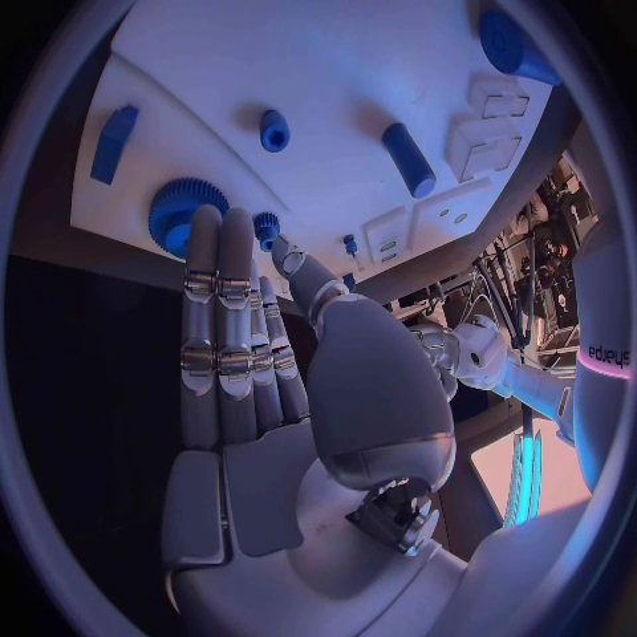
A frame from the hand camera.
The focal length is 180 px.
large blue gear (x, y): (179, 211)
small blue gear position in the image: (267, 227)
